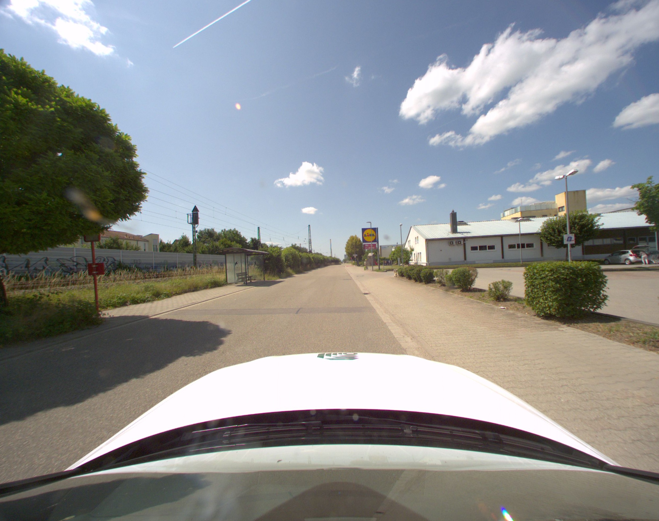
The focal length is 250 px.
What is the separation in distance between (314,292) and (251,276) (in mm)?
10830

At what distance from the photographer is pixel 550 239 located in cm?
3091

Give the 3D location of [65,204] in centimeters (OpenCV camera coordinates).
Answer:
(-576, -115, 530)

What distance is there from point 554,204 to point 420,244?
41675mm

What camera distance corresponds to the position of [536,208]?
57.1m

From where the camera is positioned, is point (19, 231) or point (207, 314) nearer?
point (19, 231)

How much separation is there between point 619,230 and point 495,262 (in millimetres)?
15883

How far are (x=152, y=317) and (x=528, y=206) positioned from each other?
7276cm

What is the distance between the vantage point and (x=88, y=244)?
23.2 feet

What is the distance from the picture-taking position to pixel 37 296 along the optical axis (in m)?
7.14

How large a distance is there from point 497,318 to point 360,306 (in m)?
4.05

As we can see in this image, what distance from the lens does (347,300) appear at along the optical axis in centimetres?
1037

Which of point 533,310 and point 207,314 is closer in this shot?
point 533,310

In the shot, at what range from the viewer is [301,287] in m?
16.4

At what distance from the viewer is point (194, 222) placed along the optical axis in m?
26.5

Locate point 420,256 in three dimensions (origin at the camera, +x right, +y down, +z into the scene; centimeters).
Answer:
(1406, -47, 4008)

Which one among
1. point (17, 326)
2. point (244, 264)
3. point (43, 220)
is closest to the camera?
point (17, 326)

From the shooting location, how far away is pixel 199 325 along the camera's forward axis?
6411 millimetres

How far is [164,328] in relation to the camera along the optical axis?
624 cm

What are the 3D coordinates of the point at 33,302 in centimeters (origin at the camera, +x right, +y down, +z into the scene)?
(-751, 108, 615)

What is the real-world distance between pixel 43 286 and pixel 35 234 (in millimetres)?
5451

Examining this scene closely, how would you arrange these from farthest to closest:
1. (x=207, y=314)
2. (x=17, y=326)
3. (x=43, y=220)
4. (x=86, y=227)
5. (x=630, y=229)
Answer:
1. (x=630, y=229)
2. (x=207, y=314)
3. (x=86, y=227)
4. (x=43, y=220)
5. (x=17, y=326)
